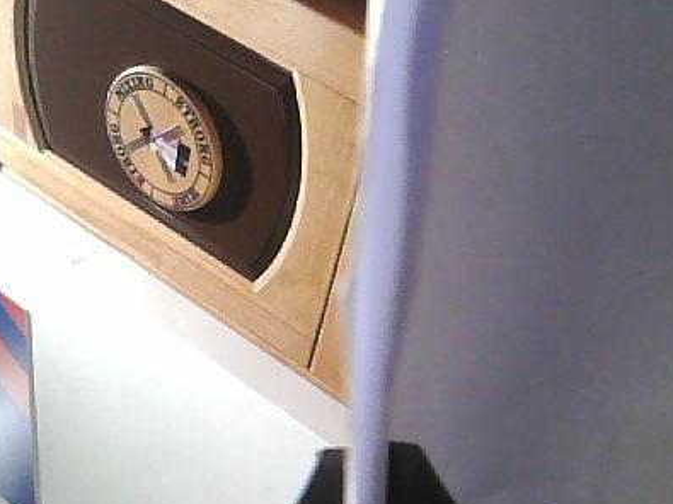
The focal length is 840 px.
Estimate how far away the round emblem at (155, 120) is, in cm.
85.1
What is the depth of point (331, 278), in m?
0.87
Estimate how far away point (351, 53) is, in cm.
72.5
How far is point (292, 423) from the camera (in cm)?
101.0
